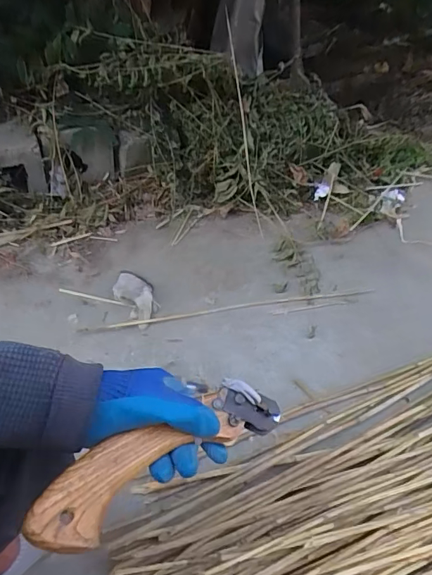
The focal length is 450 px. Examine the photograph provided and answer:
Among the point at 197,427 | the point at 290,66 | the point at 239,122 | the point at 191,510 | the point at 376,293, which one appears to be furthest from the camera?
the point at 290,66

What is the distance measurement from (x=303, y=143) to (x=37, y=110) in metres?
0.764

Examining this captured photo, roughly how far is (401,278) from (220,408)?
0.995 metres

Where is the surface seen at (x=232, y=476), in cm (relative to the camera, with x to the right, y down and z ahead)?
(2.9, 33.7, 81.0)

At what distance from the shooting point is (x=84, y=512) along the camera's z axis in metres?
0.327

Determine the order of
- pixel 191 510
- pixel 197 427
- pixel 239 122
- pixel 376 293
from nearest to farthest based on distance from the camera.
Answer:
pixel 197 427
pixel 191 510
pixel 376 293
pixel 239 122

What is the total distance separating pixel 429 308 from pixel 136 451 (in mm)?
1017

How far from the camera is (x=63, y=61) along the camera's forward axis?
3.946ft

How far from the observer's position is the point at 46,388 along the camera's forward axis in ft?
1.147

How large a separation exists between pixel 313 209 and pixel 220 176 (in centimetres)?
31.4

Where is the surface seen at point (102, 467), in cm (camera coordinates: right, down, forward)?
(-8.6, 13.7, 34.6)

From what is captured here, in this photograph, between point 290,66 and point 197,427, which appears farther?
point 290,66

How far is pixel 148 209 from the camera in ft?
4.361

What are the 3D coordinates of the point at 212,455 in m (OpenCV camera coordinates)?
(-0.003, 0.150, 0.407)

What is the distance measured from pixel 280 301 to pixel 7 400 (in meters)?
0.870

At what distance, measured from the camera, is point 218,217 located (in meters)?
1.340

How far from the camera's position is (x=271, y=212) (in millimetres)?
1353

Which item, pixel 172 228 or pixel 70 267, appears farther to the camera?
pixel 172 228

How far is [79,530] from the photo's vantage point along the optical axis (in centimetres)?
32.1

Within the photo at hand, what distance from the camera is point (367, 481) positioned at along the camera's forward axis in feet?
2.600

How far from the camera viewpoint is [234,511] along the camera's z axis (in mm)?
729

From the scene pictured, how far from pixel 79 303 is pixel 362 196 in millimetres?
940

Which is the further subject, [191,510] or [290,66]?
[290,66]
